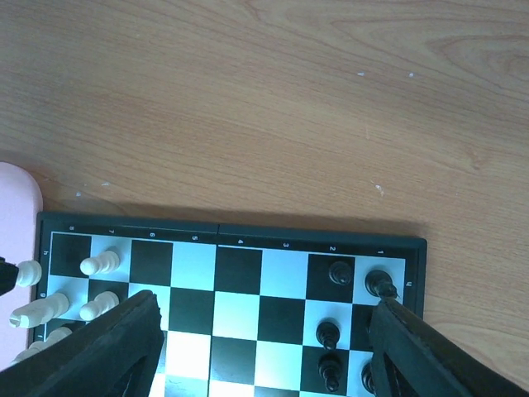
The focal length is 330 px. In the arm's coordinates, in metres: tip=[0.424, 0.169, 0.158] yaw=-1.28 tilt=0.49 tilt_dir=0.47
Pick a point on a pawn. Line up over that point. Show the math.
Pawn: at (105, 301)
Spot straight below the gripper: (287, 253)
Error right in the image: about -0.127 m
Error up in the image: about -0.034 m
Image right, in the arm's axes = (cos(yaw), sin(yaw)) = (cos(-1.28), sin(-1.28)) = (0.287, -0.958)
Image up, in the arm's axes = (-sin(yaw), cos(yaw)) = (0.958, 0.287)
Move = error right * image right + error up * image up = -0.127 * (0.287, -0.958) + (-0.034) * (0.958, 0.287) = (-0.069, 0.112) m
Target = tip + move = (0.424, 0.169) + (-0.069, 0.112) = (0.355, 0.281) m
Length of the move = sqrt((-0.069)^2 + 0.112^2) = 0.132 m
Lined up before the move (within 0.02 m)? 0.132 >= 0.02, so no
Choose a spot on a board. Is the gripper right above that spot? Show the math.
Board: at (245, 293)
Spot straight below the gripper: (287, 253)
Error right in the image: about -0.030 m
Error up in the image: about -0.028 m
Image right, in the arm's axes = (cos(yaw), sin(yaw)) = (cos(-1.28), sin(-1.28)) = (0.287, -0.958)
Image up, in the arm's axes = (-sin(yaw), cos(yaw)) = (0.958, 0.287)
Move = error right * image right + error up * image up = -0.030 * (0.287, -0.958) + (-0.028) * (0.958, 0.287) = (-0.035, 0.021) m
Target = tip + move = (0.424, 0.169) + (-0.035, 0.021) = (0.389, 0.190) m
Length of the move = sqrt((-0.035)^2 + 0.021^2) = 0.041 m
Lined up (within 0.02 m)? 0.041 >= 0.02, so no
